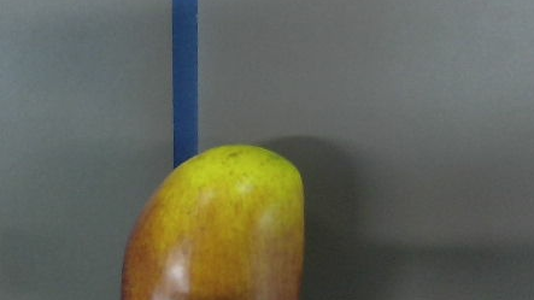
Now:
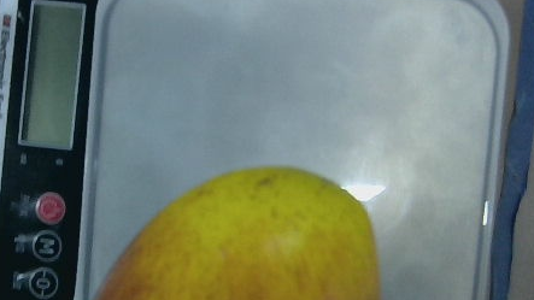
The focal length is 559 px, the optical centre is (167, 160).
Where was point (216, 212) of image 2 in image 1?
moved
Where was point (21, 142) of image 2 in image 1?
out of view
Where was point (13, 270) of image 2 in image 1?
out of view
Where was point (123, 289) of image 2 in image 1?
moved
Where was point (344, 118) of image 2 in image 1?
out of view
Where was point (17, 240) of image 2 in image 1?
out of view
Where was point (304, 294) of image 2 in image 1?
moved
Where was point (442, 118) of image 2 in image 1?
out of view
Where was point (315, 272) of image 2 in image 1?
moved
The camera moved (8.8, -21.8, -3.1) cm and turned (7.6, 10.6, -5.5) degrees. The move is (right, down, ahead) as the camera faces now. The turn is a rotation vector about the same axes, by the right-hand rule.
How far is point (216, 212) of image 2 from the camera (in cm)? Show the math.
In image 1: it moved, so can't triangulate
Depth by eye: about 10.9 cm
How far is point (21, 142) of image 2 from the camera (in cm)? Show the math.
In image 1: out of view, so can't triangulate
Depth by eye: about 21.7 cm
